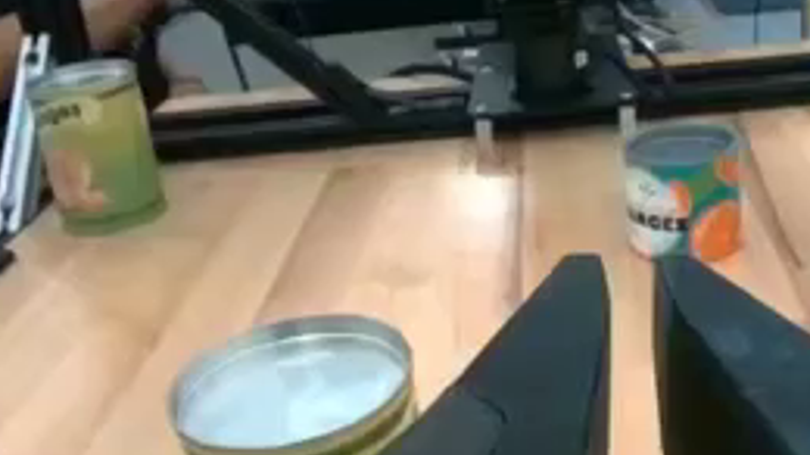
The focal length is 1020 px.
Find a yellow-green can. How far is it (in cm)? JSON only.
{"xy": [91, 113], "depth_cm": 62.7}
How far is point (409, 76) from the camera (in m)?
0.934
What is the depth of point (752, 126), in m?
0.732
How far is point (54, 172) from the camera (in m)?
0.643
